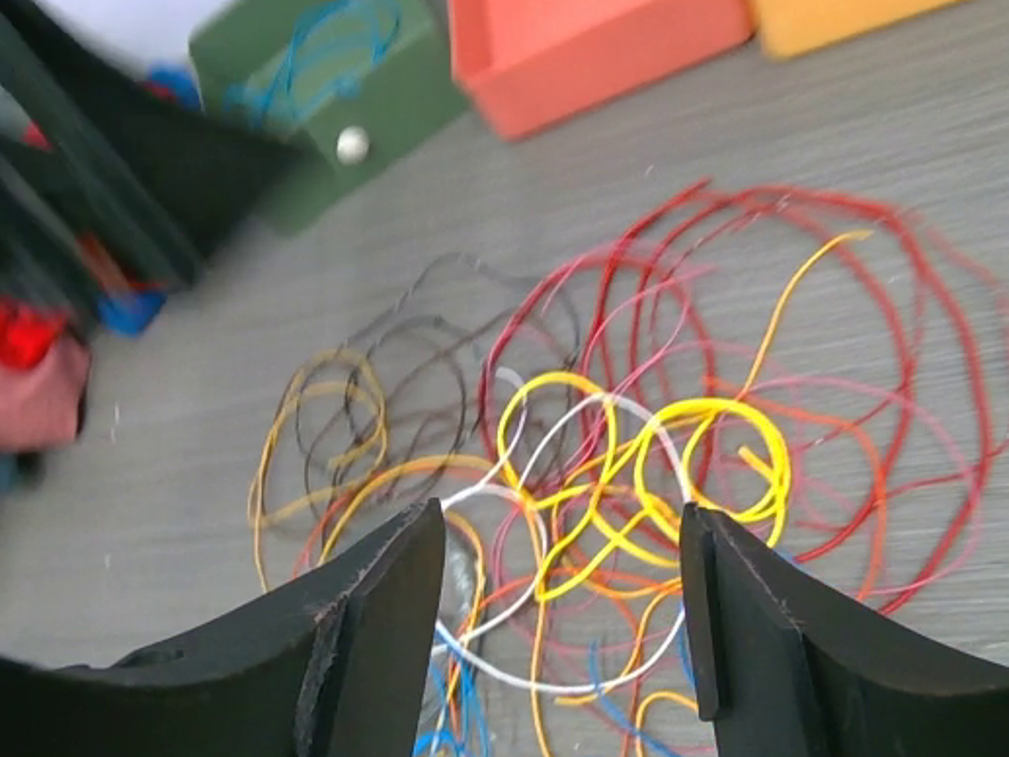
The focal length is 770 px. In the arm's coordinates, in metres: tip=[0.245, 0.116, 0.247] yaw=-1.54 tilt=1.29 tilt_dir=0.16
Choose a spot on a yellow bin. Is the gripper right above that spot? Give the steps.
Yellow bin: pixel (805, 10)
Spot straight below the gripper: (780, 655)
Offset right in the image ≈ 0.054 m
Offset up in the image ≈ 0.336 m
Image right, in the arm's axes = (cos(yaw), sin(yaw)) = (cos(-1.54), sin(-1.54)) = (0.031, -1.000)
Image up, in the arm's axes = (-sin(yaw), cos(yaw)) = (1.000, 0.031)
Move = offset right × image right + offset up × image up = 0.054 × (0.031, -1.000) + 0.336 × (1.000, 0.031) = (0.338, -0.044) m
Target = tip + move = (0.245, 0.116) + (0.338, -0.044) = (0.583, 0.072) m
Length of the move = √(0.338² + (-0.044)²) = 0.341 m
Lined up (within 0.02 m)? 0.341 ≥ 0.02, so no
